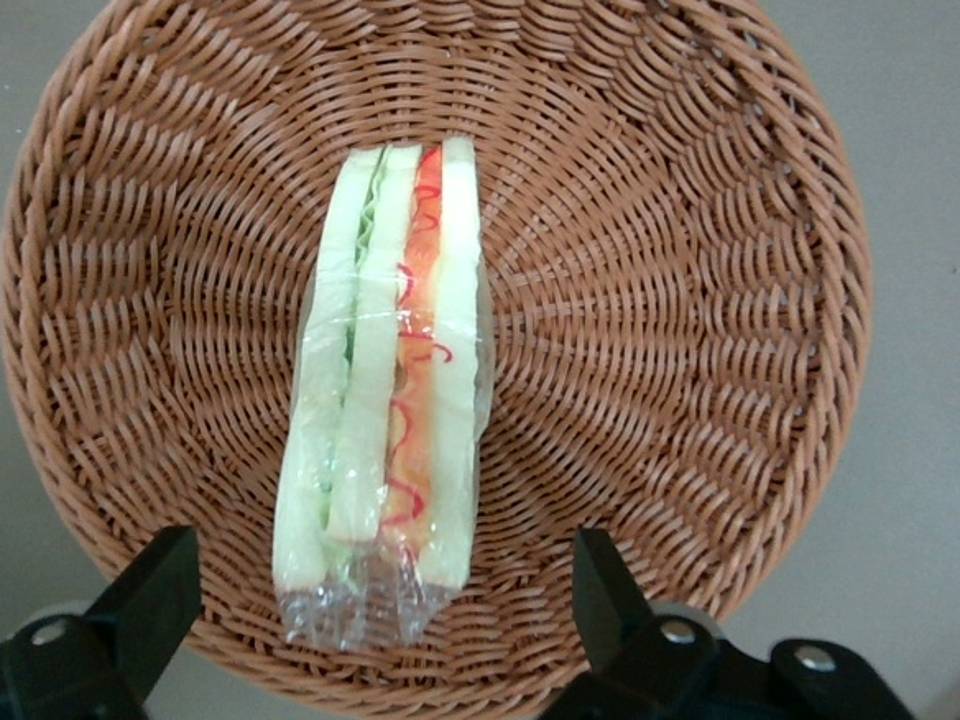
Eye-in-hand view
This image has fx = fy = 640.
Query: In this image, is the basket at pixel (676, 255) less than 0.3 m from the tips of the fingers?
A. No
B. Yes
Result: B
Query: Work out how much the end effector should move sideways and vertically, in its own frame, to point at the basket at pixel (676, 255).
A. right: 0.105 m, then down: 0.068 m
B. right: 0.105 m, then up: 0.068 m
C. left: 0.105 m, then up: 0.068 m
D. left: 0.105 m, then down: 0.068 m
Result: B
